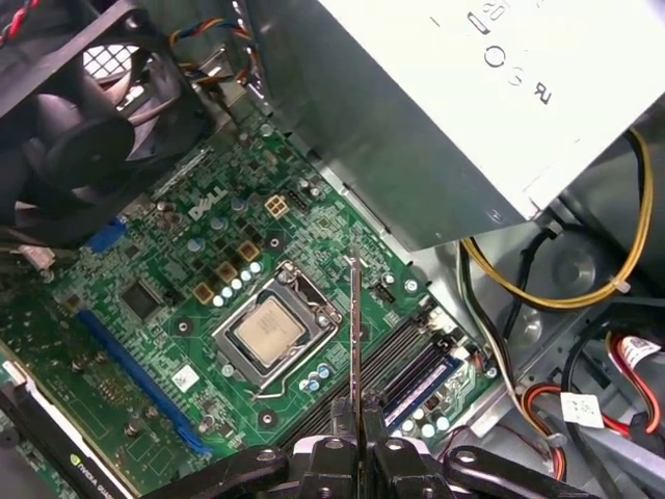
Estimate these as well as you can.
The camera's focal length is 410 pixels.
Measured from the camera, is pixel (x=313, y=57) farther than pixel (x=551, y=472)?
nope
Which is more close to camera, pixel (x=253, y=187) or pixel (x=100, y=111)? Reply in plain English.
The nearer to the camera, of pixel (x=253, y=187) and pixel (x=100, y=111), is pixel (x=100, y=111).
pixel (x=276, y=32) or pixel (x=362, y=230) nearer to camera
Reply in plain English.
Of the two, pixel (x=276, y=32) and pixel (x=362, y=230), the one nearest the camera is pixel (x=276, y=32).
